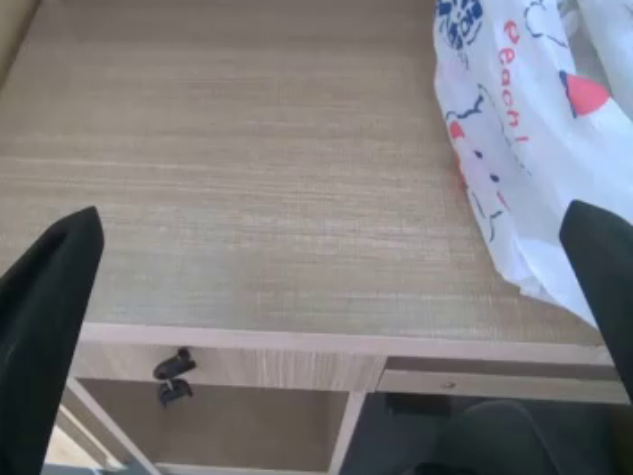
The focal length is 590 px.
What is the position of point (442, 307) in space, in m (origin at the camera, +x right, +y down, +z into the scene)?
(0.080, 0.045, 0.382)

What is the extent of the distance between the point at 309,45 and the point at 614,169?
0.938 feet

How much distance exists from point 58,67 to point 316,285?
299 mm

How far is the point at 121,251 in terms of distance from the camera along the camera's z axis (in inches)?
15.28

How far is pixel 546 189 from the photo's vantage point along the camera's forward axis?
361mm

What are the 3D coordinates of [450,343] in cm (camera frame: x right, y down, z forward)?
(8.5, 6.7, 37.8)

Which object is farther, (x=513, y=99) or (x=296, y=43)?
(x=296, y=43)

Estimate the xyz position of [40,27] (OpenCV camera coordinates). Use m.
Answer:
(-0.248, -0.189, 0.513)

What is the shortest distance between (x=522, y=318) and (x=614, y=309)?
0.927ft

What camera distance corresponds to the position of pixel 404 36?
20.78 inches

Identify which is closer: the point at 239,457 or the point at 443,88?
the point at 443,88

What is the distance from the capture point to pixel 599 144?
0.31 meters

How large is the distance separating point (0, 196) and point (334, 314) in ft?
0.83

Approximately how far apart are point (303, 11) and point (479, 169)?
23.2cm

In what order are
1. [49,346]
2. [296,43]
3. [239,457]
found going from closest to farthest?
1. [49,346]
2. [296,43]
3. [239,457]

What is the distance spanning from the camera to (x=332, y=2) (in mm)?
544

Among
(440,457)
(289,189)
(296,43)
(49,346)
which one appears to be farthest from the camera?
(440,457)

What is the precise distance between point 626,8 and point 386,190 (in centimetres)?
23.7

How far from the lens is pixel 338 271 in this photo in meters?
0.39

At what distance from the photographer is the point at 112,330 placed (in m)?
0.37

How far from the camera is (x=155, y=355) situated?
411 millimetres

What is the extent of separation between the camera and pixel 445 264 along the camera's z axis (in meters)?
0.40
